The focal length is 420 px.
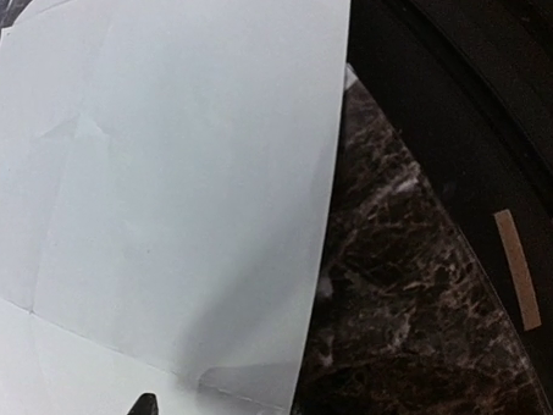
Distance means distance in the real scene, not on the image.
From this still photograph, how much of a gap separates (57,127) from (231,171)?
9.0cm

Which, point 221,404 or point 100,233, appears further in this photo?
point 100,233

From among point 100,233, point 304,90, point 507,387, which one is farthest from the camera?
point 100,233

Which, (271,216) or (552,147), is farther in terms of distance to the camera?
(271,216)

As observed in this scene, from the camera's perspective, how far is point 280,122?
0.350 ft

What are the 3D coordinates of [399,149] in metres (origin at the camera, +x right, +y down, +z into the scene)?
(0.028, -0.013, 0.092)

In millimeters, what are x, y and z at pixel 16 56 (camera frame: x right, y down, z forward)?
(-134, -80, 179)

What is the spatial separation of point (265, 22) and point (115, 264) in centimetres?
8.9

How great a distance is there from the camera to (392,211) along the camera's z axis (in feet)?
0.302

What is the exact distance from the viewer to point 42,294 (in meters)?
0.148

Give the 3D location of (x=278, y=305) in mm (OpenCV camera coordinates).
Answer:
(1, 25, 103)

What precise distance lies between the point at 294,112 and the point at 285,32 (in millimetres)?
24

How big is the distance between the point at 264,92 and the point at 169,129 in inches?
1.34

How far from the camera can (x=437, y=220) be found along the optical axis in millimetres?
87

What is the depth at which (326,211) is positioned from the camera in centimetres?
10.0

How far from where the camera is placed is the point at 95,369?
0.428 feet

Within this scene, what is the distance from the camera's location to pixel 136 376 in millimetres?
121

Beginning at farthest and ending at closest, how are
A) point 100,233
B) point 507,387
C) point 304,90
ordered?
1. point 100,233
2. point 304,90
3. point 507,387

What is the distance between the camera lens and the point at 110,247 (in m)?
0.131

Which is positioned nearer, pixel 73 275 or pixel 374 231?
pixel 374 231

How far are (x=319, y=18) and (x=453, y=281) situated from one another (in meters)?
0.073

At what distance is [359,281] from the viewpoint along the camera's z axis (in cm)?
9.4

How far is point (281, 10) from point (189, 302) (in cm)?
8.6
